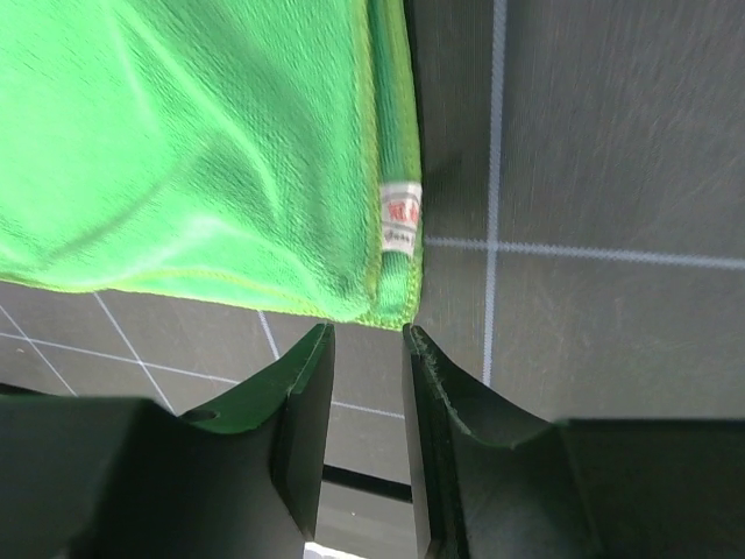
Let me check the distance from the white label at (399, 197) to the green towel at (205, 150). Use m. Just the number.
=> 0.064
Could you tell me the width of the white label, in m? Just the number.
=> 0.012
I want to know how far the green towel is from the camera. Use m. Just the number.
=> 0.144
